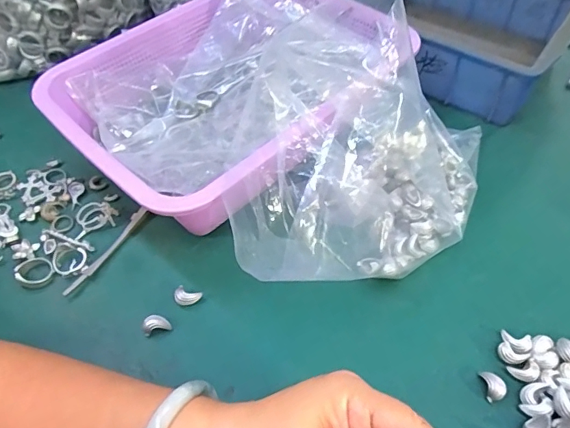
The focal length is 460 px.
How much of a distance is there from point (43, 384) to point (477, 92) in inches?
17.16

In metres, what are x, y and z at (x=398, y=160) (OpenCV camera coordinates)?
(0.102, -0.048, 0.406)

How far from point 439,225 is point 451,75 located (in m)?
0.18

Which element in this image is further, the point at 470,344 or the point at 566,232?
the point at 566,232

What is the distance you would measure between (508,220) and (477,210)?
26 millimetres

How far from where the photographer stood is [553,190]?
1.311 feet

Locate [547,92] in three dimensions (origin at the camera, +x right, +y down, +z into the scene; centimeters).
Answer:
(28.5, -13.2, 49.1)

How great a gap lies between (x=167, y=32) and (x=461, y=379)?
0.41 metres

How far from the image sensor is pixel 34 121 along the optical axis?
1.555ft

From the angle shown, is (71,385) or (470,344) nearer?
(71,385)

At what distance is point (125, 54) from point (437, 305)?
0.36 meters

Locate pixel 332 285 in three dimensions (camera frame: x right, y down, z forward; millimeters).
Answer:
(37, 55, 352)

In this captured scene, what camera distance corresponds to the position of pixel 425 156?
0.40 metres

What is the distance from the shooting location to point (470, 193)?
393 mm

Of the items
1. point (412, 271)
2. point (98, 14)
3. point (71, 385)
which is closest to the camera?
point (71, 385)

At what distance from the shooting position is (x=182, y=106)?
436 millimetres

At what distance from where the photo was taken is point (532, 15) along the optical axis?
513 millimetres

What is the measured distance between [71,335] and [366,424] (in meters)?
0.23

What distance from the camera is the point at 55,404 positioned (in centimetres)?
24.1

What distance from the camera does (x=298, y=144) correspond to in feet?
1.09

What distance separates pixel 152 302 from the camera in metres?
0.35

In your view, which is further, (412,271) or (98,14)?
(98,14)

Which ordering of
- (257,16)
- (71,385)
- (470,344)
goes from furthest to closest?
(257,16)
(470,344)
(71,385)
